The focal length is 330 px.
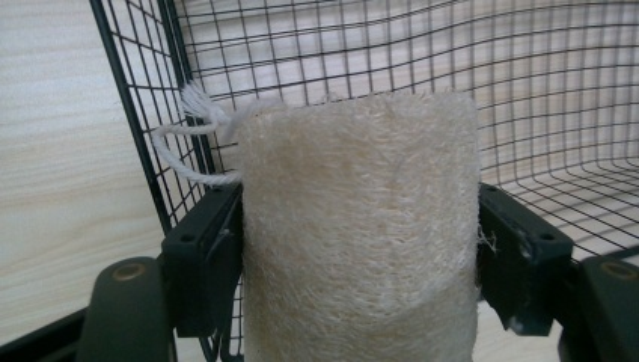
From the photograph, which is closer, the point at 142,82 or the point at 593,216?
the point at 142,82

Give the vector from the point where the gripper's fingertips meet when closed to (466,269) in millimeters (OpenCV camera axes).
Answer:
(24, 13, -38)

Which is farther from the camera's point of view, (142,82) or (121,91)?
(142,82)

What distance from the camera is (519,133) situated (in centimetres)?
21.2

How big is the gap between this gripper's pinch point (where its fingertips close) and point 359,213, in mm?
48

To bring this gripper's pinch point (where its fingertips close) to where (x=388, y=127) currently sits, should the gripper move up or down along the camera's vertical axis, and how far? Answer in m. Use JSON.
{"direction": "up", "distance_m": 0.018}

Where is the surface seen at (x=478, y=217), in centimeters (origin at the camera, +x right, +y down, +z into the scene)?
(3.9, 0.9, 8.1)

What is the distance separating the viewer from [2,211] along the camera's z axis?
162mm

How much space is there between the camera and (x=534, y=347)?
0.849 feet

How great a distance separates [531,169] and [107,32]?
24.2cm

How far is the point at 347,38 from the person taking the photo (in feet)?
0.582

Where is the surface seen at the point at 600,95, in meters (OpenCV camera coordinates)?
(0.188, -0.057, 0.218)

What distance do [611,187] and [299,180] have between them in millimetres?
277

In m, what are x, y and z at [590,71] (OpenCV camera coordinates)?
(0.177, -0.072, 0.212)

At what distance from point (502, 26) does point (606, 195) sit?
0.152 m

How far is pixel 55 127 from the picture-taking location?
0.520 feet

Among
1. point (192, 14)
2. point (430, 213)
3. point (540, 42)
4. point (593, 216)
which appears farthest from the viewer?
point (593, 216)

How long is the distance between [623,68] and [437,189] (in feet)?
0.798

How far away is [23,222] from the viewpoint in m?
0.165

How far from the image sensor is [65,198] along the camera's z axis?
166 mm

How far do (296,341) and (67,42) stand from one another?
171 millimetres

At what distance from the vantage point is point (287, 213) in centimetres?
7.0

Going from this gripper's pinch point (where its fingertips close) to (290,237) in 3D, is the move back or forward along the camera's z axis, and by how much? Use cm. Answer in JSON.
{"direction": "back", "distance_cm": 4.4}

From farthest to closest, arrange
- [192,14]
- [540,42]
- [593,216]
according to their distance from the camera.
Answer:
[593,216]
[540,42]
[192,14]

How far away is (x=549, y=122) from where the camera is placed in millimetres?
215
